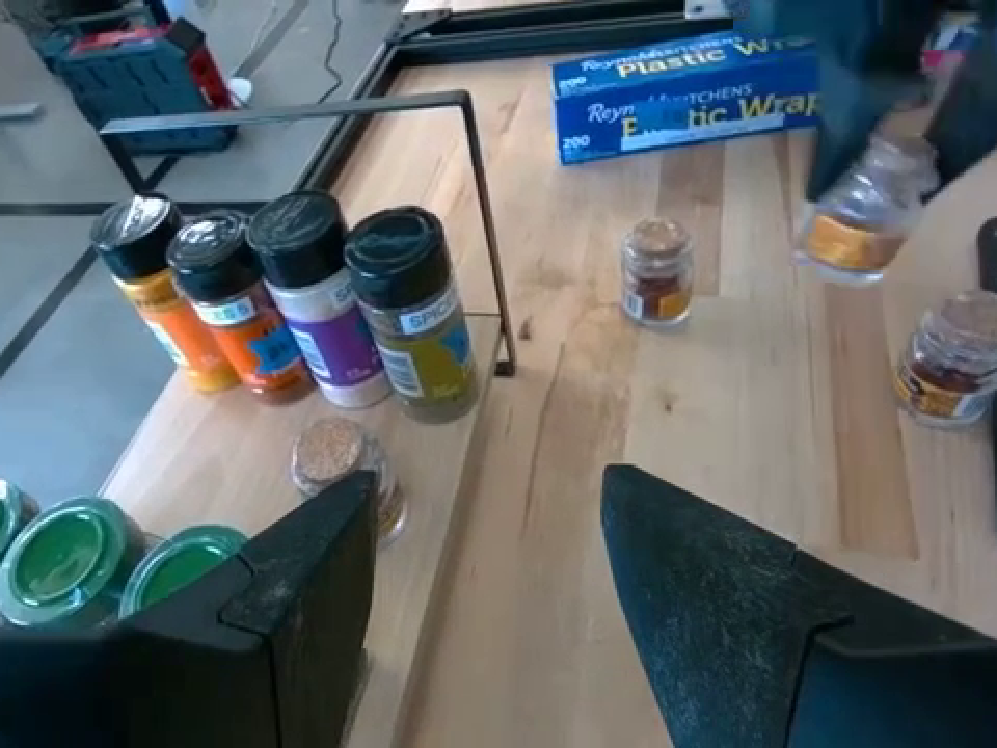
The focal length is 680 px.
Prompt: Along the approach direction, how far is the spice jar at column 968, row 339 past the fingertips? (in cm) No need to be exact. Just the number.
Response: 19

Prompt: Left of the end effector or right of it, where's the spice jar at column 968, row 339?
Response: right

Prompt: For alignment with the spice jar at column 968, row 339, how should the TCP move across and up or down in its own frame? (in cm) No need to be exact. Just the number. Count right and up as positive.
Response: (23, -3)

